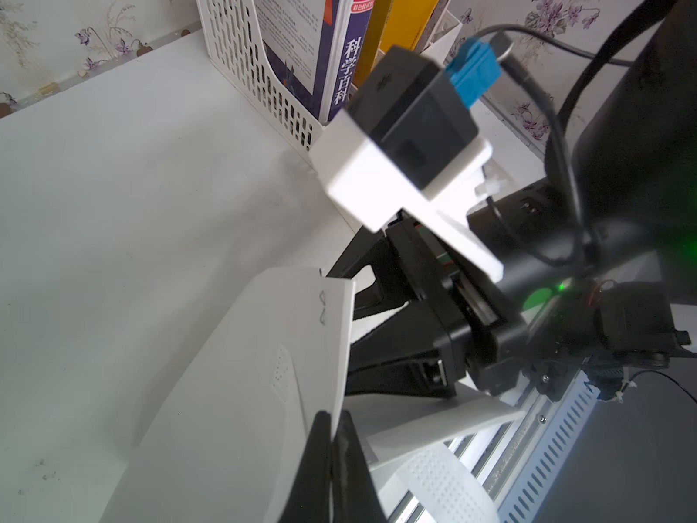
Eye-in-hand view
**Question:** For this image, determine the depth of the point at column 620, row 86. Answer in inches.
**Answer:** 5.0 in

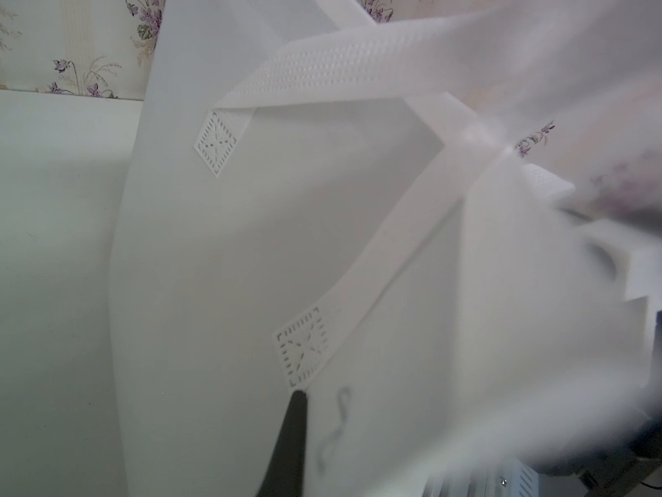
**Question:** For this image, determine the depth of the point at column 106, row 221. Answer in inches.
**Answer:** 12.1 in

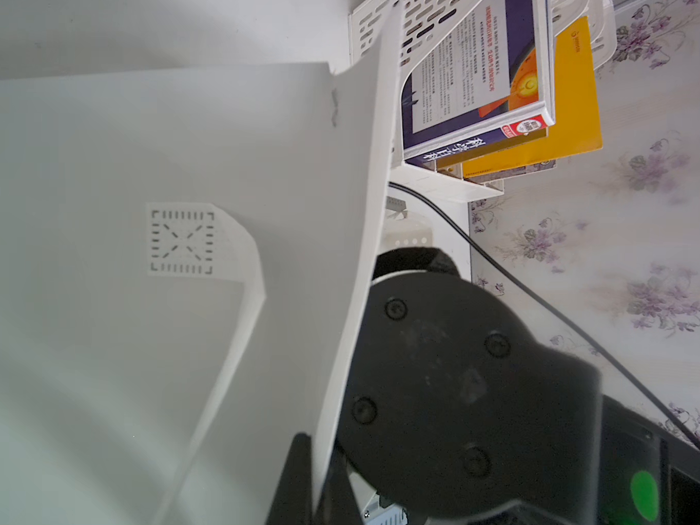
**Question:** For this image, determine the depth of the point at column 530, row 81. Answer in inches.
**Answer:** 15.7 in

